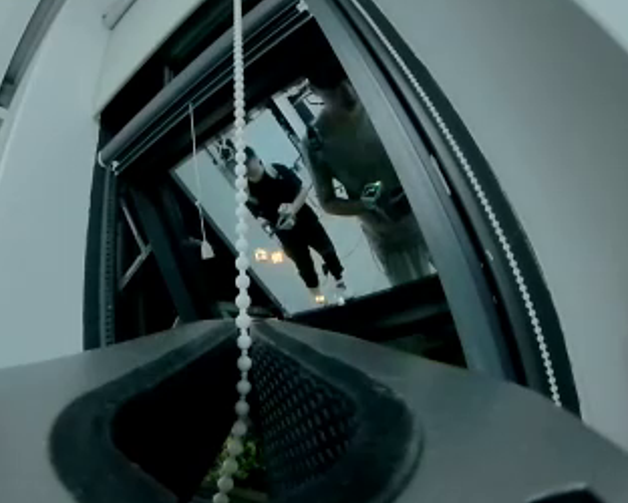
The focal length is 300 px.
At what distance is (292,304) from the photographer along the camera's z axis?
1.22 meters

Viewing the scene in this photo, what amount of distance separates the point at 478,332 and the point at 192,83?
63.2cm

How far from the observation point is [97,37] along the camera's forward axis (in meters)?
0.76

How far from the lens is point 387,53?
31.0cm

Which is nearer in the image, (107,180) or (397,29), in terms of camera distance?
(397,29)

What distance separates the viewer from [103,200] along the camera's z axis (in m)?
0.68

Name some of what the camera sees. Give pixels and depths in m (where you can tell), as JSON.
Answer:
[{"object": "chain", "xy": [240, 163]}, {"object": "blind", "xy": [210, 79], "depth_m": 0.519}]

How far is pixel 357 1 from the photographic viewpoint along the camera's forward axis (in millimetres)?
331

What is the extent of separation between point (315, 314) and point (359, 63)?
35.17 inches

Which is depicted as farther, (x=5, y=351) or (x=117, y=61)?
(x=117, y=61)

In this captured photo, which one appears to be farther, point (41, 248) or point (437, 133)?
point (41, 248)

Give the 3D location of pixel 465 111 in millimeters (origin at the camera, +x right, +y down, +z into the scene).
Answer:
(151, -125, 266)

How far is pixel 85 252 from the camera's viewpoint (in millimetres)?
623

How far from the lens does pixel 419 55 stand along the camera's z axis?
0.938 feet

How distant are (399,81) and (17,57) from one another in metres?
1.86

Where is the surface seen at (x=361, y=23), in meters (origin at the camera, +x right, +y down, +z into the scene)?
(0.075, -0.288, 0.327)

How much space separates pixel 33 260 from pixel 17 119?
1.242 feet

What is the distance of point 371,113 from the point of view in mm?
355
